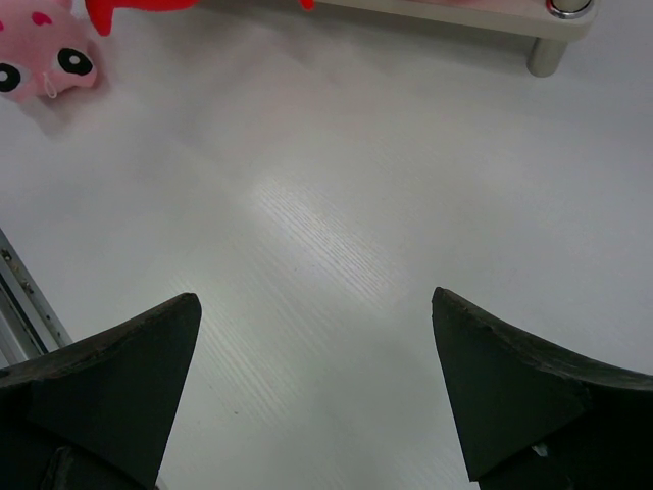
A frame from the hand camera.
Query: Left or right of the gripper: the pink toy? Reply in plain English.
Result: That's left.
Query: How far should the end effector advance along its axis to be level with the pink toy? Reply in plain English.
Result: About 336 mm, forward only.
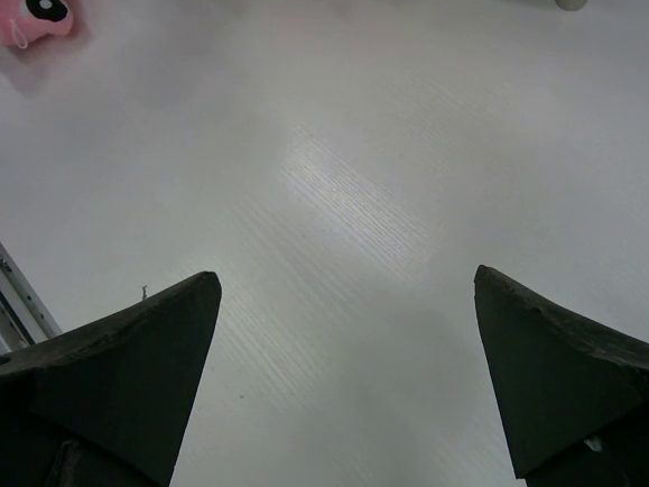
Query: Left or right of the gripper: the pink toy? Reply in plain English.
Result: That's left.
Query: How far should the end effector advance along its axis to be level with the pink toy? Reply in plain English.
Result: About 320 mm, forward only.
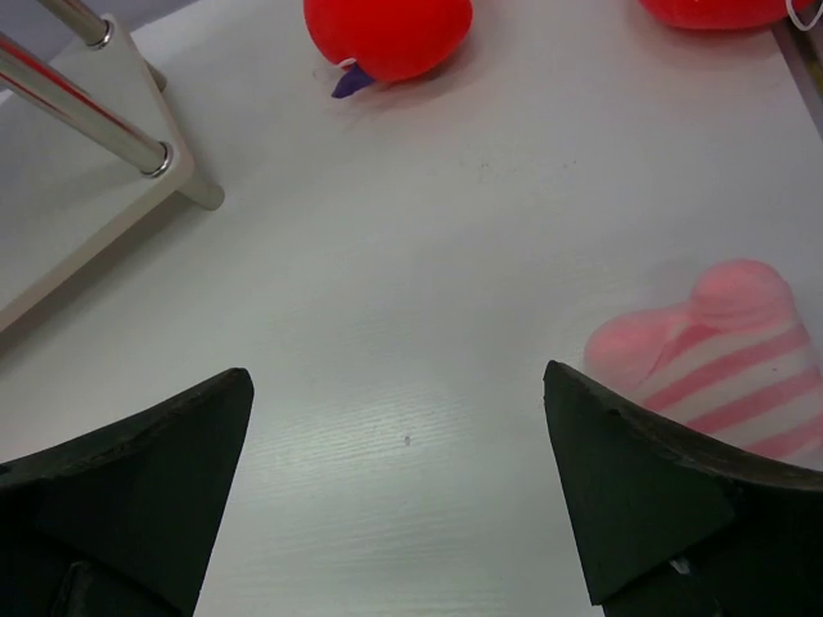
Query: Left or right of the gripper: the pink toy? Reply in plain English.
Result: That's right.
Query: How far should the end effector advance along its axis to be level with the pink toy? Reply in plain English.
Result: About 61 mm, forward only.
